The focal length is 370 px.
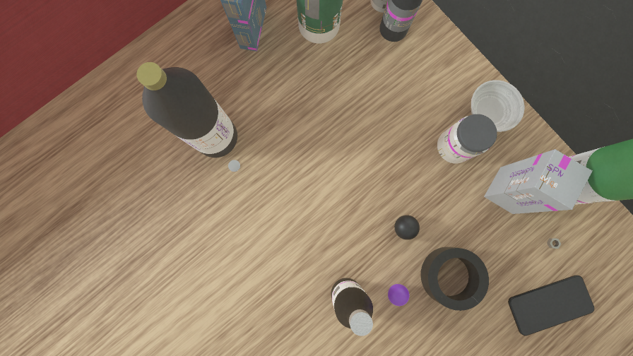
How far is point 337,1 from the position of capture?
26.18 inches

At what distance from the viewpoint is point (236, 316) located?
2.343 feet

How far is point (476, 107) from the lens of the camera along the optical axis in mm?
767

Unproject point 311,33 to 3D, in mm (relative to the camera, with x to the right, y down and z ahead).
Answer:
(-11, -292, 755)

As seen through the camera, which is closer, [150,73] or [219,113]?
[150,73]

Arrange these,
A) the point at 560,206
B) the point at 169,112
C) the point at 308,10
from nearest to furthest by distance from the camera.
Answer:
the point at 169,112 → the point at 560,206 → the point at 308,10

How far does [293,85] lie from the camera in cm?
77.6

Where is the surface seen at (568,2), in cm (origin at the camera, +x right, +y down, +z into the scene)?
(99.5, -69.4, 147.8)

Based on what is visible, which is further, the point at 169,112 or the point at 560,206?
the point at 560,206

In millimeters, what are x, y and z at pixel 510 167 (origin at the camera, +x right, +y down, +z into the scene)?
(367, -21, 708)

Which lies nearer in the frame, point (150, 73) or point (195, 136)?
point (150, 73)

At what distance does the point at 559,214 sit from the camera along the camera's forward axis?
2.441 ft

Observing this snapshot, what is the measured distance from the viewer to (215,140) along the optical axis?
0.65 meters

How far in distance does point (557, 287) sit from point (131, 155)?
0.88 m

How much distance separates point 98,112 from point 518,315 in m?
0.92

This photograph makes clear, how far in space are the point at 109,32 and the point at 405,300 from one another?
76.2 centimetres

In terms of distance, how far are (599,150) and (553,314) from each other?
0.33 meters

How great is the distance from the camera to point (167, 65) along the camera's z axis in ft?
2.56

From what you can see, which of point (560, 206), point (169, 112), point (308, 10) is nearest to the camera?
point (169, 112)

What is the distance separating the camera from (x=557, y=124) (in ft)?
4.63

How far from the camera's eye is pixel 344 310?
21.74 inches

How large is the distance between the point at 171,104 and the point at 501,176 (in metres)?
0.60

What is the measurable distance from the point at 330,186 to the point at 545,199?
0.37 metres
